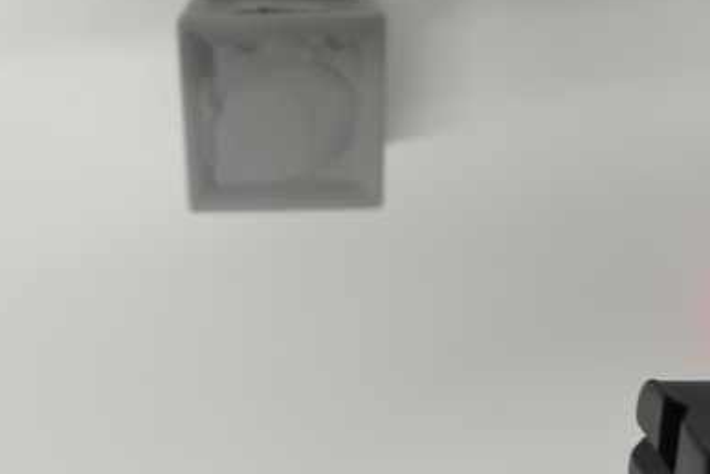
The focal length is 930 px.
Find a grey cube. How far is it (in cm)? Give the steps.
Pixel: (285, 63)
Endpoints: (184, 99), (384, 99)
Span in pixels = 384 - 184 = 200 px
Actual span: about 5.3 cm
Depth = focal length * actual span / span in pixels = 930 * 5.3 / 200 = 24.6 cm
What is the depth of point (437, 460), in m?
0.340
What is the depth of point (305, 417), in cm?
33.6
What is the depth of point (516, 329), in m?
0.325
